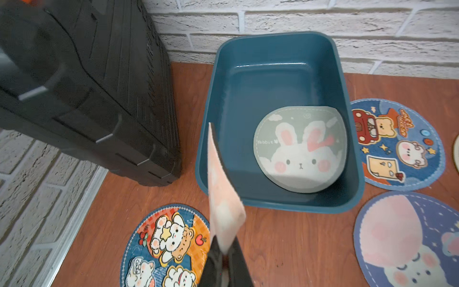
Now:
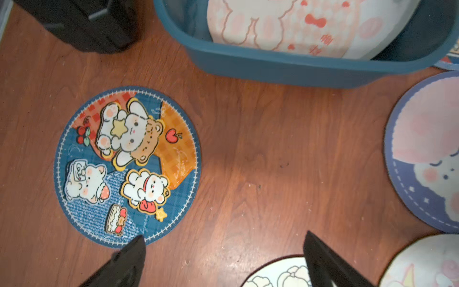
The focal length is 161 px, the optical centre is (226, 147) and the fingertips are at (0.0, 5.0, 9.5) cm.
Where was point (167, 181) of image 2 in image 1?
[195, 277]
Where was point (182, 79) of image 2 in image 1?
[207, 198]
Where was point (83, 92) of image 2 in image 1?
[146, 207]
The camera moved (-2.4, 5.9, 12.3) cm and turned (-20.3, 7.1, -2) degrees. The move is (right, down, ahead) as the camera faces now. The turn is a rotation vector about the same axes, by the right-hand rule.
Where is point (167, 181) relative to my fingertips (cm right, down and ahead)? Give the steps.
Match in image 1: (195, 277)
Lens distortion: small, but non-square pixels can throw off triangulation
Estimated depth: about 19.6 cm
Right of the camera: about -7.1 cm
Down from the camera: about 4.0 cm
Offset = (right, down, depth) - fingertips = (-7.1, 4.0, 19.6) - (0.0, 5.0, 9.5) = (-7.1, -1.0, 10.1) cm
If I closed now, would that point be between the fingertips? no
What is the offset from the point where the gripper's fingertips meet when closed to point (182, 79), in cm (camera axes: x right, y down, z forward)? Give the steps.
Match in image 1: (207, 198)
Lens distortion: small, but non-square pixels can throw off triangulation
Estimated depth: about 20.6 cm
Right of the camera: about -5.6 cm
Down from the camera: about -8.1 cm
Offset = (right, down, depth) - fingertips = (-5.6, -8.1, 20.6) - (0.0, 5.0, 9.5) = (-5.6, -13.1, 11.1) cm
If I closed now, would that point be between the fingertips? no
